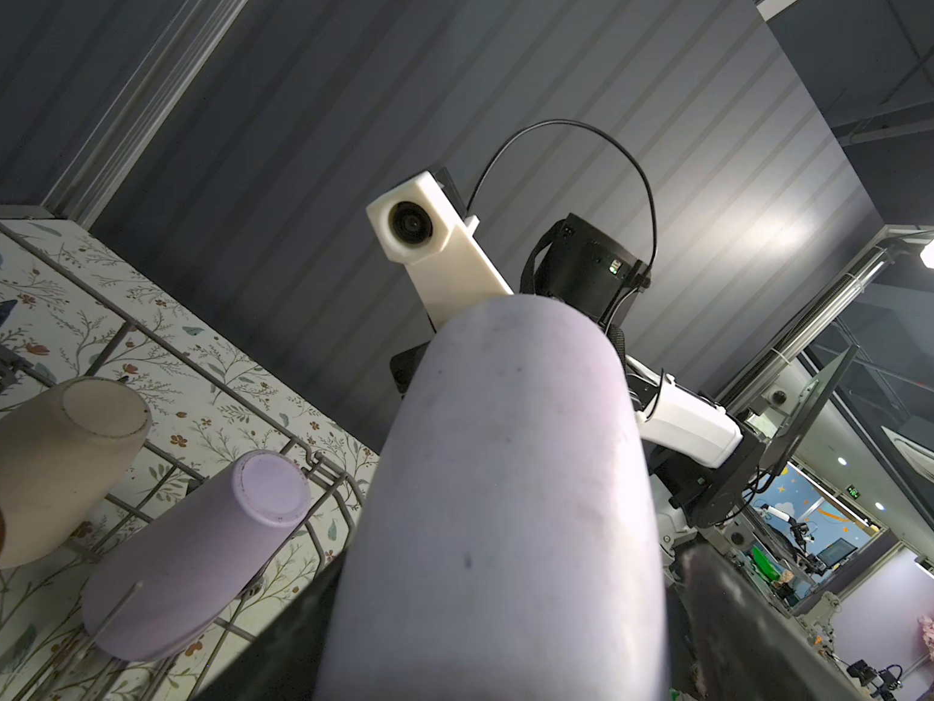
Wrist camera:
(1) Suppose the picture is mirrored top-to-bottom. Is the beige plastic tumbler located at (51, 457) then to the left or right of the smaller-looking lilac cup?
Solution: left
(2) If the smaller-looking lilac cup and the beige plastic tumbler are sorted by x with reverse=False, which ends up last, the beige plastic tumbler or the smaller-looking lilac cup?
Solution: the smaller-looking lilac cup
